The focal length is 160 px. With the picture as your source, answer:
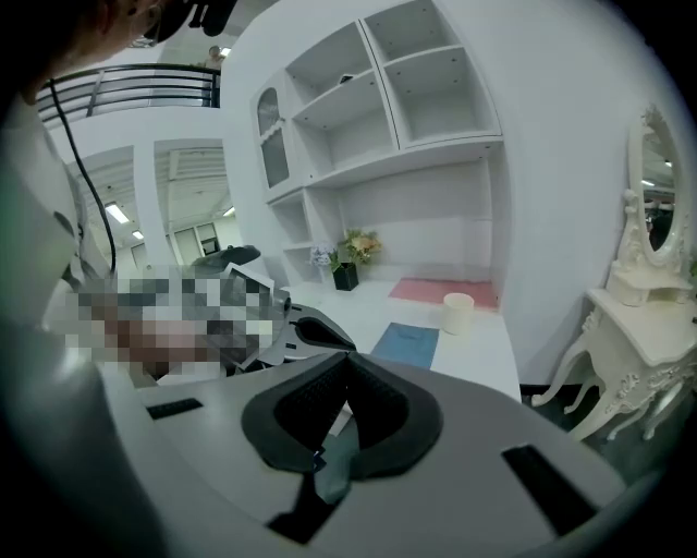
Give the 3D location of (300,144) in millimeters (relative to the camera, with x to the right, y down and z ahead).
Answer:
(-203, -553, 585)

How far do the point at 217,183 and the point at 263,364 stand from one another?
14.133 ft

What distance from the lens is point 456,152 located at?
0.37 metres

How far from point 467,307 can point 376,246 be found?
460 millimetres

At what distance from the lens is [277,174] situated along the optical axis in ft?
2.23

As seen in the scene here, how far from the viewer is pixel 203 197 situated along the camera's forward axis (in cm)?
296.7

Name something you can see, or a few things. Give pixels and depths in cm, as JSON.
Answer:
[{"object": "notebook", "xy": [407, 344], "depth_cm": 39.1}]

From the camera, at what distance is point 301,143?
1.933 ft

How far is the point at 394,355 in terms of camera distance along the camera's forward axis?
36.7cm

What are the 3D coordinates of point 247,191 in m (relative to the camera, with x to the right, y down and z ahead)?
(-0.896, -0.742, 1.263)

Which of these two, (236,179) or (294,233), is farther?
(236,179)

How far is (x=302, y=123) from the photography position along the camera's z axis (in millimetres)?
571

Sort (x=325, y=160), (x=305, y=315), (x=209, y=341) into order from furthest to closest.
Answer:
(x=325, y=160) → (x=305, y=315) → (x=209, y=341)

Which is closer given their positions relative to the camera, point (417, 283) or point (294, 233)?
point (417, 283)

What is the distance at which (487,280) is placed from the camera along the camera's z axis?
0.56 m

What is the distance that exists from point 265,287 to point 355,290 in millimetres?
620

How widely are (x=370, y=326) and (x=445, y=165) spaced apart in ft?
2.19

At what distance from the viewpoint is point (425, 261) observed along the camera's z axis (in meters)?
0.70
